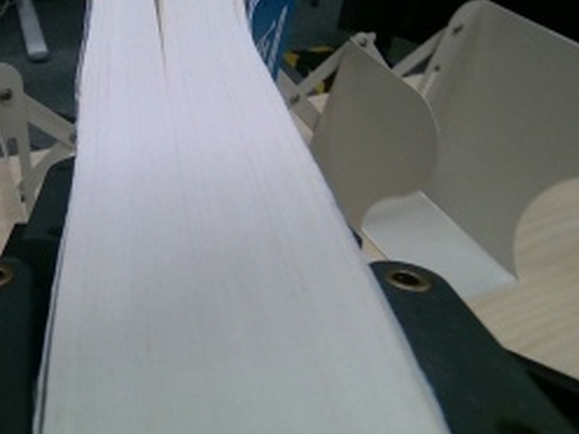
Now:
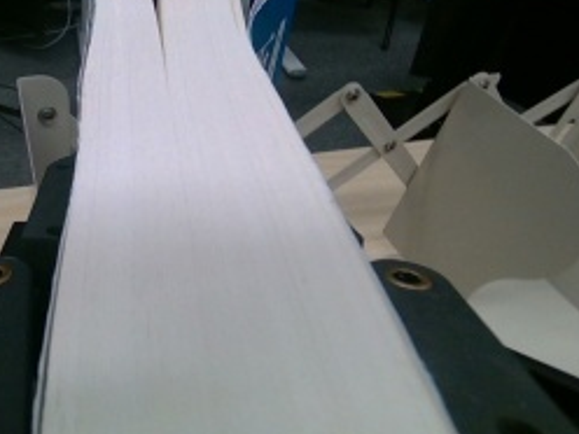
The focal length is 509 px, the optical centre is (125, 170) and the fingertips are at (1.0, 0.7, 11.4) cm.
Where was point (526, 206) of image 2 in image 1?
[397, 140]
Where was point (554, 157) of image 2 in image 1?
[411, 99]
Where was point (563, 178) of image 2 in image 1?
[418, 115]
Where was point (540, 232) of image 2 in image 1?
[407, 158]
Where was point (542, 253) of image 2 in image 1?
[409, 173]
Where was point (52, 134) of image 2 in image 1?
[10, 112]
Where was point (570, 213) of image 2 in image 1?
[424, 141]
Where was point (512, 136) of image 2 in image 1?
[386, 86]
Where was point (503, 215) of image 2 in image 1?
[382, 149]
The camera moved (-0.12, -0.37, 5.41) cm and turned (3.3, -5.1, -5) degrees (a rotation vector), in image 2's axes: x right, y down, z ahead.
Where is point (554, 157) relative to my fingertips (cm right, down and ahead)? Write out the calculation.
Match in image 1: (411, 99)
Lens distortion: small
Corrected for the turn = (411, 99) rotated by (-3.3, 5.1, 5) degrees = (476, 154)
Parallax in x = 476 − 554 = -78 px
Pixels from centre = 476 − 125 = 351 px
Depth = (focal length × move right − pixels from centre × move ahead) ÷ parallax = (509 × (-0.12) − 351 × 5.41) ÷ (-78) = (-61.08 − 1898.91) ÷ (-78) = -1959.99 ÷ (-78) = 25.1 cm
Right of the camera ≈ 21.4 cm
Down from the camera ≈ -0.7 cm
Offset = (right, down, depth) − fingertips = (21.4, -0.7, 25.1) − (1.0, 0.7, 11.4) = (20.4, -1.4, 13.7) cm
Would the fingertips close on that exact spot? no
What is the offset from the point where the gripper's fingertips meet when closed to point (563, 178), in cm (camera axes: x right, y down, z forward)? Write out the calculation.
Match in image 1: (418, 115)
Lens distortion: small
Corrected for the turn = (418, 115) rotated by (-3.3, 5.1, 5) degrees = (483, 171)
Parallax in x = 483 − 563 = -80 px
Pixels from centre = 483 − 125 = 358 px
Depth = (focal length × move right − pixels from centre × move ahead) ÷ parallax = (509 × (-0.12) − 358 × 5.41) ÷ (-80) = (-61.08 − 1936.78) ÷ (-80) = -1997.86 ÷ (-80) = 25.0 cm
Right of the camera ≈ 21.8 cm
Down from the camera ≈ 0.4 cm
Offset = (right, down, depth) − fingertips = (21.8, 0.4, 25.0) − (1.0, 0.7, 11.4) = (20.8, -0.3, 13.6) cm
Would the fingertips close on that exact spot? no
